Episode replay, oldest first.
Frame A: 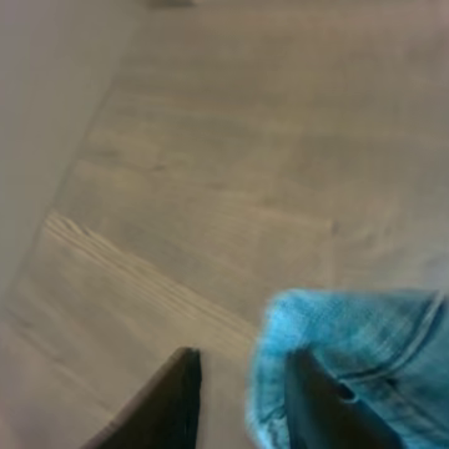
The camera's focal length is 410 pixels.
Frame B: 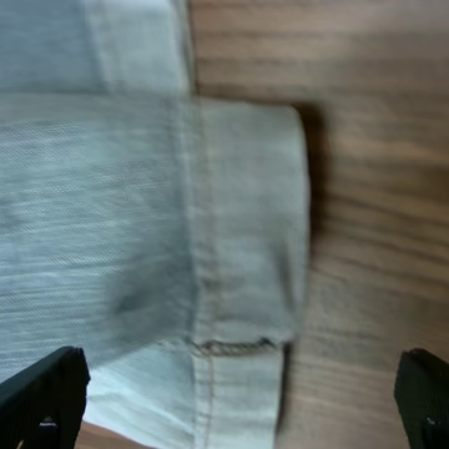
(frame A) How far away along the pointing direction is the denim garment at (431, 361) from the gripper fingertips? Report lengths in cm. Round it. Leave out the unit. 14
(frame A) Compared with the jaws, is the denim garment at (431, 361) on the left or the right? right
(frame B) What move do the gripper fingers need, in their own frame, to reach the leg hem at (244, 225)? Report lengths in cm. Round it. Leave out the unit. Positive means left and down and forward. (0, -1, 7)
